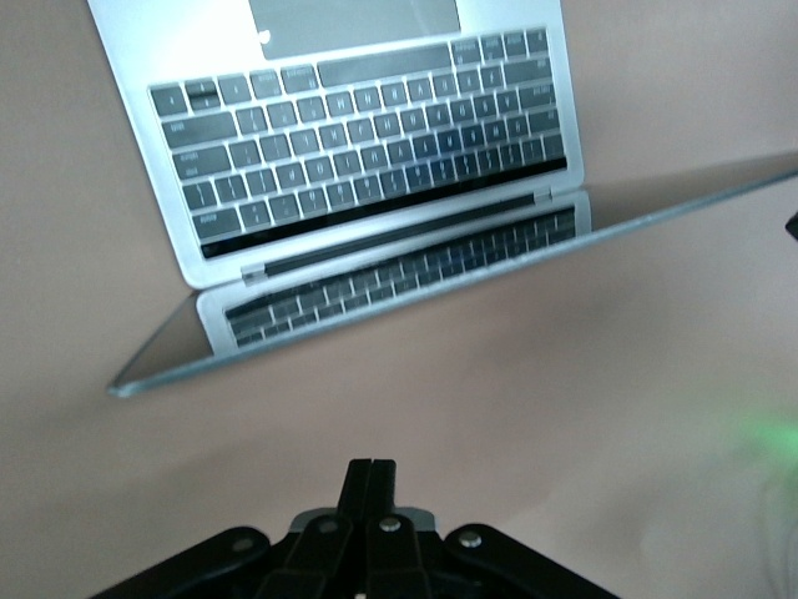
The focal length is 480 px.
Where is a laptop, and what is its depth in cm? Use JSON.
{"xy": [339, 149], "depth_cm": 31.7}
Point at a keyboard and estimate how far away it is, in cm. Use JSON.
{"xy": [301, 149], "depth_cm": 30.9}
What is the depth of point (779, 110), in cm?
44.1
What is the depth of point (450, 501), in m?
0.395
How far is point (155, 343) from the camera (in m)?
0.302
